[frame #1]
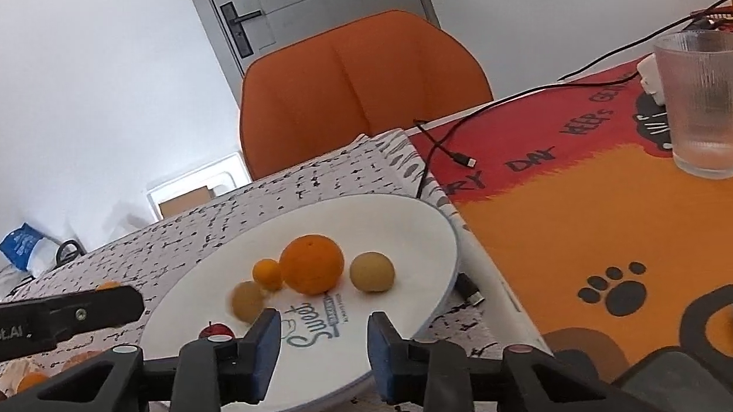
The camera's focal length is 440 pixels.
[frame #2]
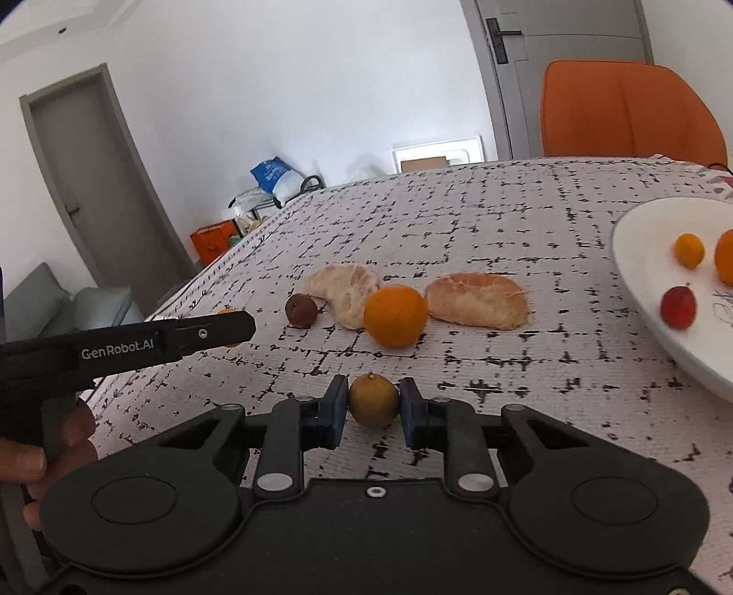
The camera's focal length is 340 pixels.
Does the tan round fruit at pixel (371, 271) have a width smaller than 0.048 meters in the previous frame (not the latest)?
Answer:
yes
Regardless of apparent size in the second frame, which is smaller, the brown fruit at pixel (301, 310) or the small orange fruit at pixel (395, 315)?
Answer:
the brown fruit
